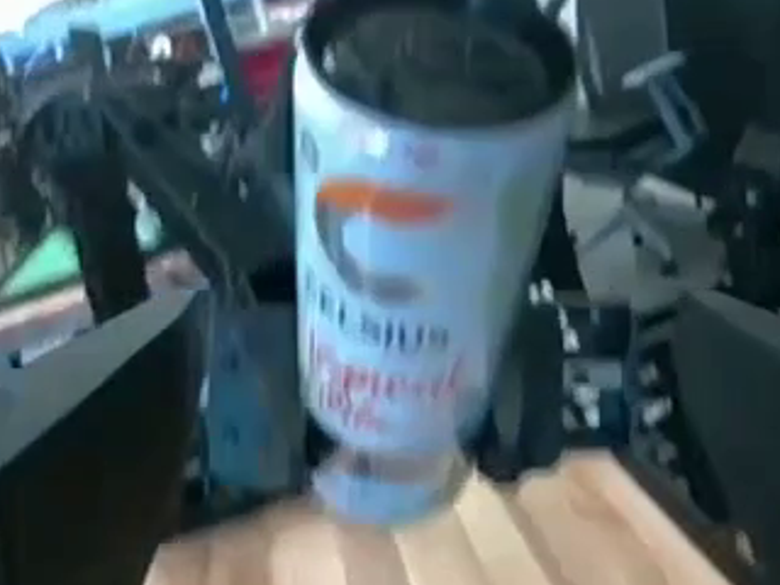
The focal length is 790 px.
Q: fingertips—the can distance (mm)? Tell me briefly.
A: Distance from the fingertips to the can: 65 mm.
